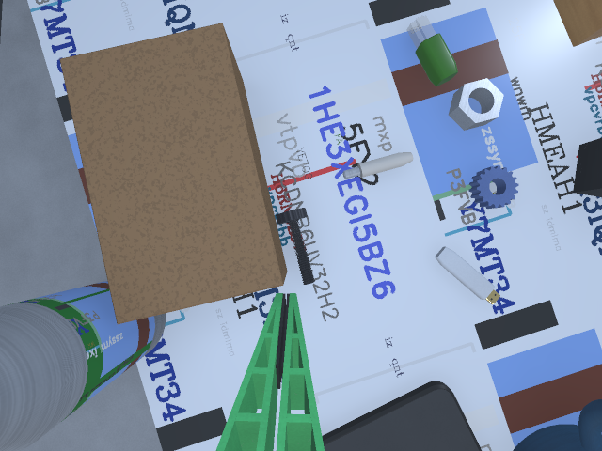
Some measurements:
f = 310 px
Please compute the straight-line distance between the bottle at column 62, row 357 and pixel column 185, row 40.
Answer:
5.7in
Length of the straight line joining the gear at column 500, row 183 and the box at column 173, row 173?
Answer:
7.8in
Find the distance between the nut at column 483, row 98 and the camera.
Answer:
7.9in
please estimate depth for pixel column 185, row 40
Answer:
5.8in
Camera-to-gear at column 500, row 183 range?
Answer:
7.8in
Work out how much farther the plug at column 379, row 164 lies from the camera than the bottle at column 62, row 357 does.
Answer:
3.2in
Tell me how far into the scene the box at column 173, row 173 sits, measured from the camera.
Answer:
5.7in
